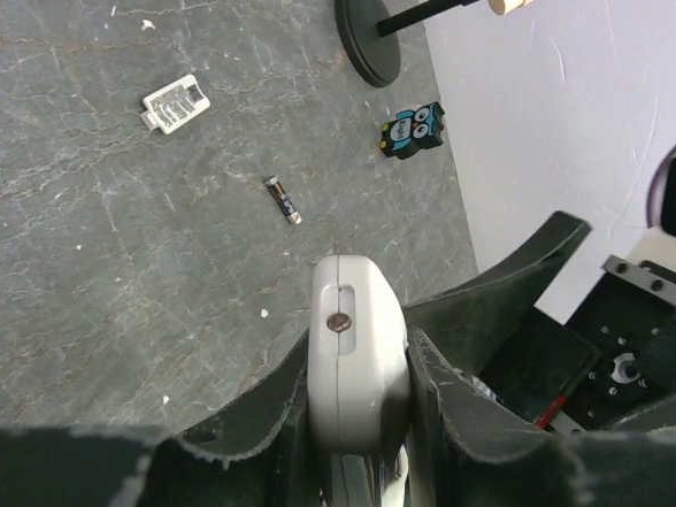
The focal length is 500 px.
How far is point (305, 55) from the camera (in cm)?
45.5
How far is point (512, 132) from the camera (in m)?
0.757
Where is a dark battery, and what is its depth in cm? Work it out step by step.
Pixel: (273, 183)
Edges: (269, 177), (297, 224)
Apparent size = sqrt((297 - 269)^2 + (224 - 177)^2) = 55 px
Real size ≈ 4.2 cm
Distance = focal length * real size / apparent size = 500 * 4.2 / 55 = 38.2 cm
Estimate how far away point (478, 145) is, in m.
0.783
